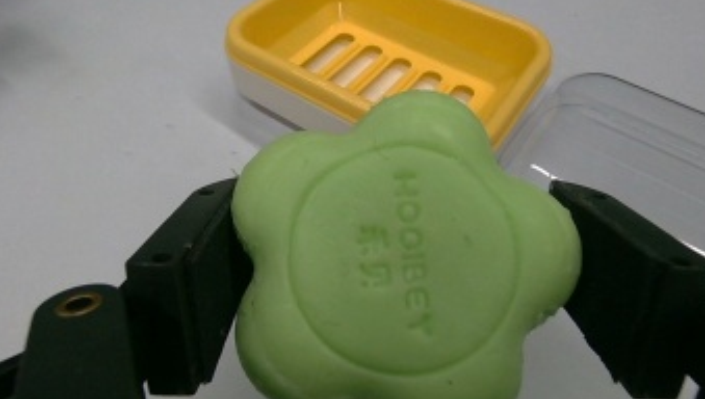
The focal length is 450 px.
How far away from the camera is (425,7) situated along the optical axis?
0.717ft

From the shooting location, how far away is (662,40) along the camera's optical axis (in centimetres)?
25.5

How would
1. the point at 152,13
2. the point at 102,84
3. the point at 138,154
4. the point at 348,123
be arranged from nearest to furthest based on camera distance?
the point at 348,123, the point at 138,154, the point at 102,84, the point at 152,13

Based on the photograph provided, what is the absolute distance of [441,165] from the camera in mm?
70

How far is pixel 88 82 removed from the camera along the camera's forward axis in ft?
0.747

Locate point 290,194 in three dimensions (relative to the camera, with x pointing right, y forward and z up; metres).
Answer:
(-0.010, 0.071, 0.001)

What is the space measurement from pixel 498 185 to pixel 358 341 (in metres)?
0.033

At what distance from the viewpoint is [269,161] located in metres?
0.075

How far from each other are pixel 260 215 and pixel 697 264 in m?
0.067

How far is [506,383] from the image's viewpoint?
2.62 inches

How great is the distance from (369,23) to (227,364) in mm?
180

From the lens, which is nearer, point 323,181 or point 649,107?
point 323,181

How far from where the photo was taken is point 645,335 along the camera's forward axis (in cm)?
7.0

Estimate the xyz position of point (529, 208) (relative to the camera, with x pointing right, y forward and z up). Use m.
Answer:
(0.029, 0.073, -0.002)

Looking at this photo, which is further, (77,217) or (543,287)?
(77,217)

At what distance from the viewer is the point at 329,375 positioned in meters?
0.067

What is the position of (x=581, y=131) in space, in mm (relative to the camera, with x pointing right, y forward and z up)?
(108, 211, 32)

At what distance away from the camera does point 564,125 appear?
0.213 meters

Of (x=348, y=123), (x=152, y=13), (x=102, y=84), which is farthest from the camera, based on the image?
(x=152, y=13)

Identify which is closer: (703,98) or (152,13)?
(703,98)

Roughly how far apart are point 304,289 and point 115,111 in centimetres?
19.0

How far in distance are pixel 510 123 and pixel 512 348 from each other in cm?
12.2

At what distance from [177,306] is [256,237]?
0.015m
